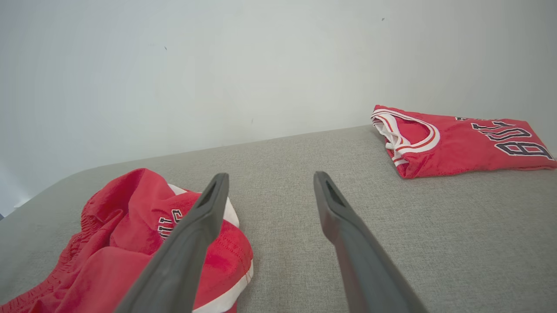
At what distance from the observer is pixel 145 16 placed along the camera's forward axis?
0.544 meters

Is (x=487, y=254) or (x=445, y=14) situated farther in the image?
(x=445, y=14)

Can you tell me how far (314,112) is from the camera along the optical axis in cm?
64.1

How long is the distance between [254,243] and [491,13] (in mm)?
765

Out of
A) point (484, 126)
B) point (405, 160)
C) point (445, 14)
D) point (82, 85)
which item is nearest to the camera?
point (405, 160)

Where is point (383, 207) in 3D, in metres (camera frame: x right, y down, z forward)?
(0.122, 0.042, 0.246)

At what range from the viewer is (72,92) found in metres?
0.657

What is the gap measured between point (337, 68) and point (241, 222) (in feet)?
1.676

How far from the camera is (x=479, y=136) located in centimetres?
29.1

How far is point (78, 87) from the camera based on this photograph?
2.128 ft

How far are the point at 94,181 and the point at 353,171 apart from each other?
542 millimetres

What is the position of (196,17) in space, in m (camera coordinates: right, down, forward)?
(-0.215, -0.400, 0.540)

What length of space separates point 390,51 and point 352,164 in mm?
418

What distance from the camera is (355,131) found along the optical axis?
17.76 inches

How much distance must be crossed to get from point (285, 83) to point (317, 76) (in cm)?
8.9

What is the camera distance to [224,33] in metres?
0.554

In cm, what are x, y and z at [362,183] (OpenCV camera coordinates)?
(11.3, 1.6, 28.6)

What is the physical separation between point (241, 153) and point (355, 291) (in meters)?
0.399

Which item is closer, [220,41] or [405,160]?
[405,160]

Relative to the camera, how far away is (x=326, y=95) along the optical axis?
2.017ft

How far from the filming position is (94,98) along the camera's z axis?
26.08 inches

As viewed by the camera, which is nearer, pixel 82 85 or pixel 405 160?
pixel 405 160

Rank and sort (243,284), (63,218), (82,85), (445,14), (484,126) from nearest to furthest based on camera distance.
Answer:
1. (243,284)
2. (484,126)
3. (63,218)
4. (445,14)
5. (82,85)
